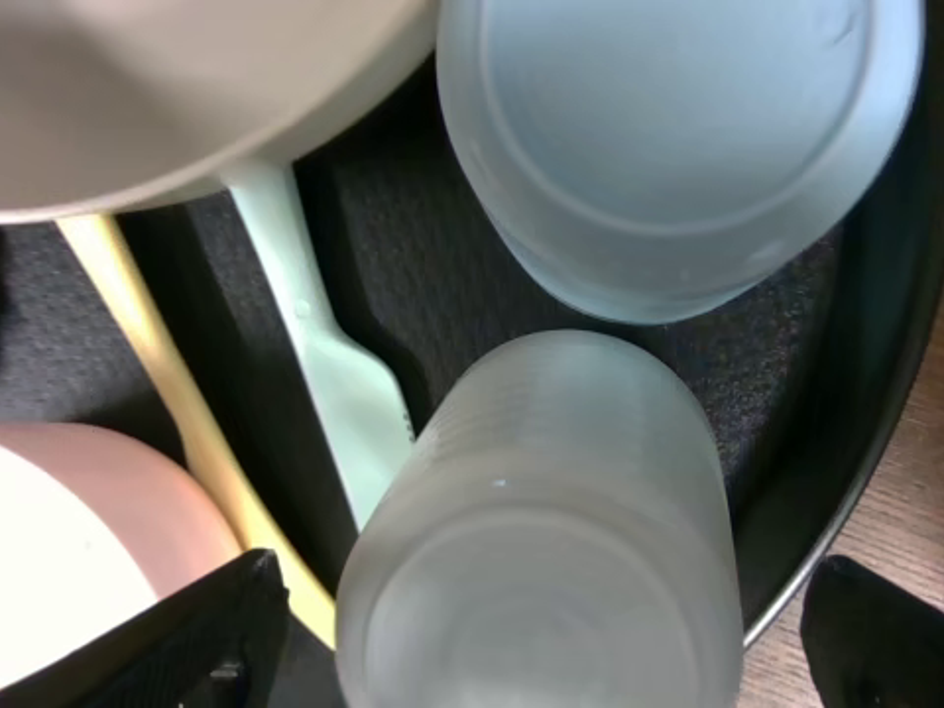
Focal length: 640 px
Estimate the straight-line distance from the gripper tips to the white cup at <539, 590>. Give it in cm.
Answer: 1.5
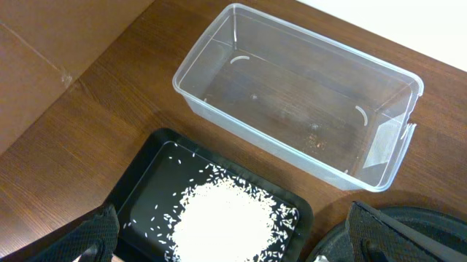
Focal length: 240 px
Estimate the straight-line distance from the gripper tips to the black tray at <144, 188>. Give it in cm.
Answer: 32.5
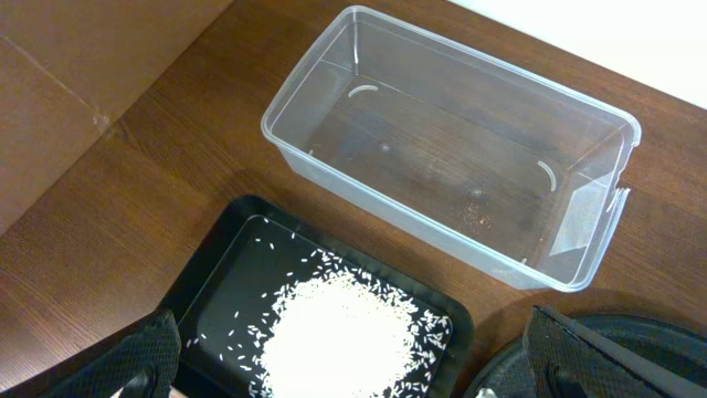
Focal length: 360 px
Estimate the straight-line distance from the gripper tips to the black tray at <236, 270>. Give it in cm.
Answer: 32.1
